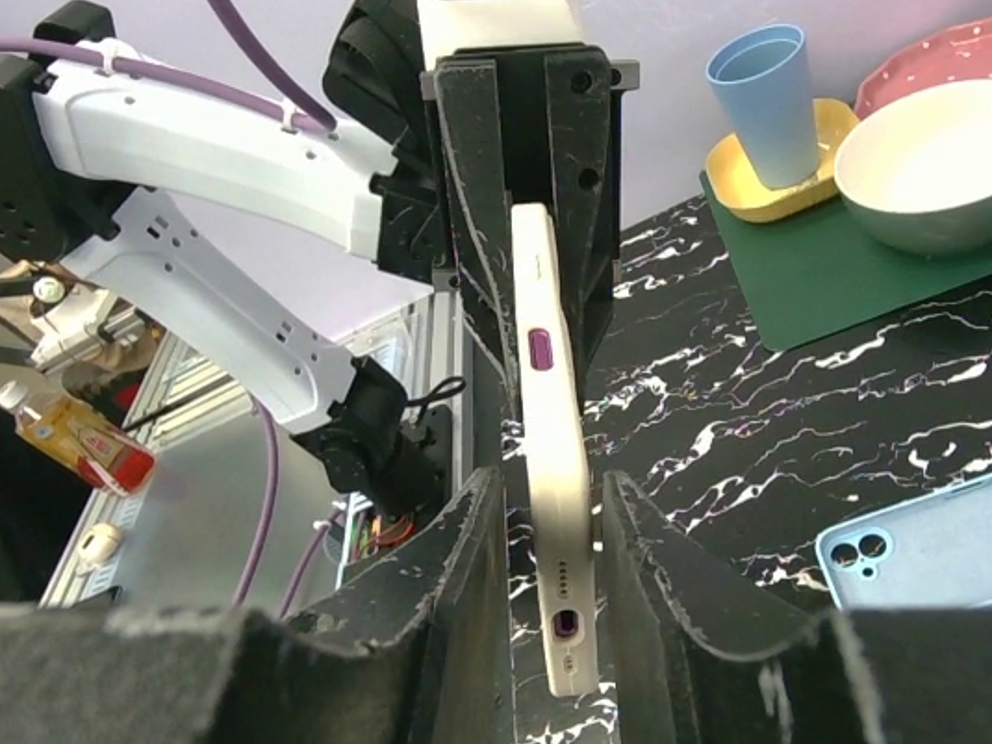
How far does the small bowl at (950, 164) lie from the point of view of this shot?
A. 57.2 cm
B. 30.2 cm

A. 57.2 cm

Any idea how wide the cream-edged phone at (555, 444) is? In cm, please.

1.1 cm

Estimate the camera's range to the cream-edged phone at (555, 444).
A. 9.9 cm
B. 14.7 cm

B. 14.7 cm

